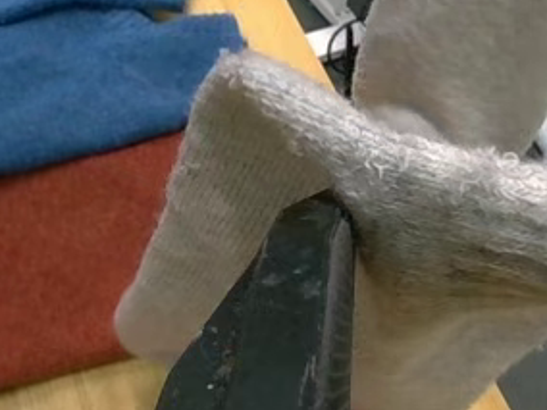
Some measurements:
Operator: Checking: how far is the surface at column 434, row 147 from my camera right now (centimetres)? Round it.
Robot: 9 centimetres, roughly.
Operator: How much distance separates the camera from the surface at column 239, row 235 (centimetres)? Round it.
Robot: I'd estimate 13 centimetres.
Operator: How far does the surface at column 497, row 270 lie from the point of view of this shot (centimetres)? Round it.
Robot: It's roughly 9 centimetres from the lens.
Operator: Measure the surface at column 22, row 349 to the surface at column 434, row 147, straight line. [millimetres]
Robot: 187 millimetres
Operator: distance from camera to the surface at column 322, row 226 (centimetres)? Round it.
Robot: About 8 centimetres from the camera.
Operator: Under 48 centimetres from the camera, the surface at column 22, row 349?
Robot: yep
